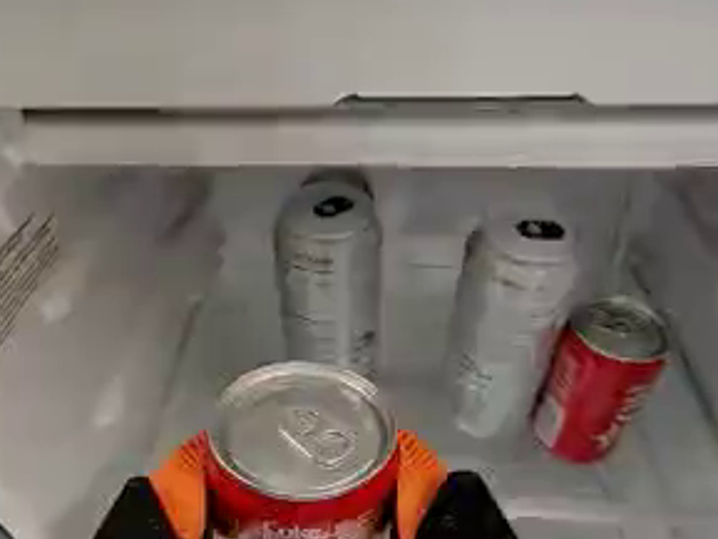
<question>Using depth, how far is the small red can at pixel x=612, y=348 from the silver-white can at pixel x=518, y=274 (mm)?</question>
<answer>~76 mm</answer>
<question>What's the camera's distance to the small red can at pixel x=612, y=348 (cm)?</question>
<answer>The small red can at pixel x=612, y=348 sits about 33.6 cm away.</answer>
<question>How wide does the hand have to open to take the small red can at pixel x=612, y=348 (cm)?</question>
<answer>Roughly 5.7 cm.</answer>
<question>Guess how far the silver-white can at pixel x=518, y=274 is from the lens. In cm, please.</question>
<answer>31.5 cm from the camera.</answer>
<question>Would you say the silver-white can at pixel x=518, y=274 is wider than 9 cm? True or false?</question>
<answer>False.</answer>
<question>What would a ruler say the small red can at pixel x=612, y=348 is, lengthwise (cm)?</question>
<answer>About 11.1 cm, I think.</answer>
